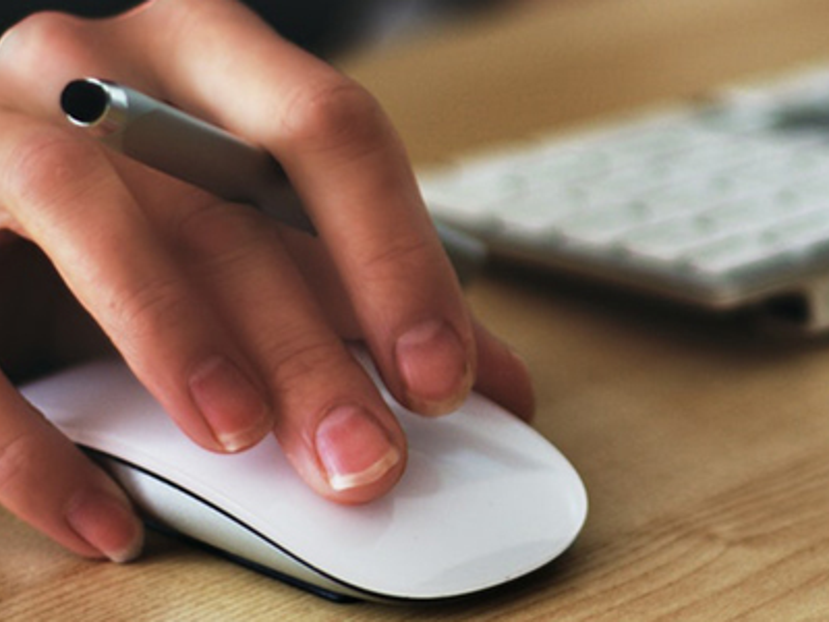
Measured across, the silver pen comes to 0.4 inches.
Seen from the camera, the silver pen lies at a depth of 21.0 inches.
